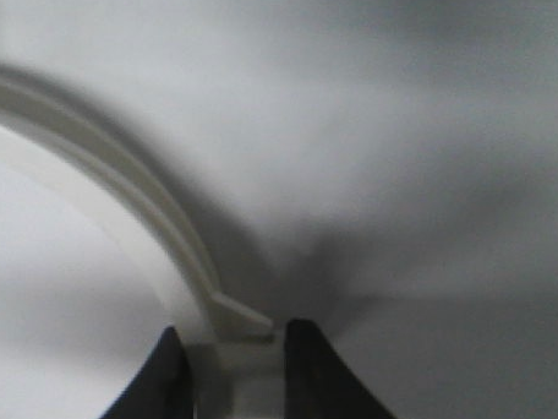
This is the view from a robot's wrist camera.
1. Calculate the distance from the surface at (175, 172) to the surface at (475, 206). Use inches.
About 2.3 inches.
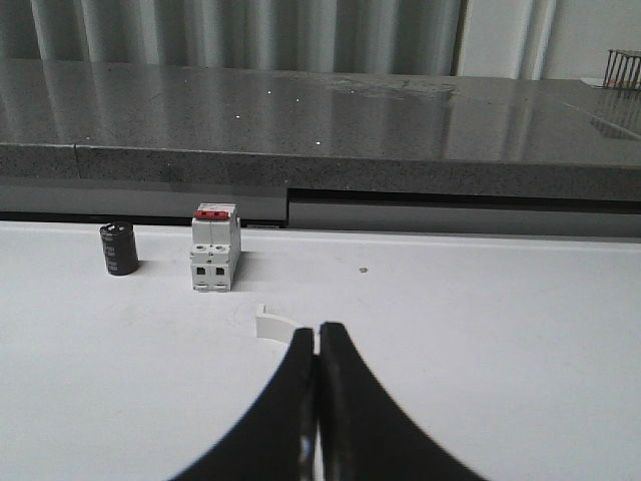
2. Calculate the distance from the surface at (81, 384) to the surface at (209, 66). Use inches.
About 33.6 inches.
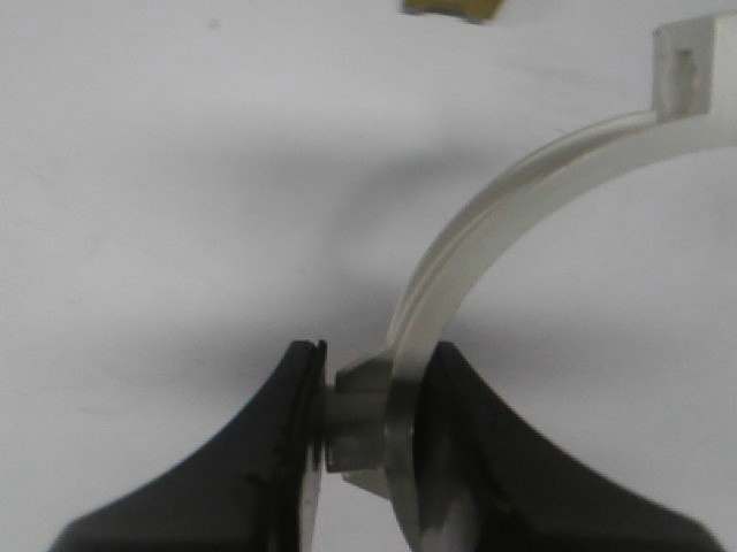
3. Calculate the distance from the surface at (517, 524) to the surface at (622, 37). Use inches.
About 8.4 inches.
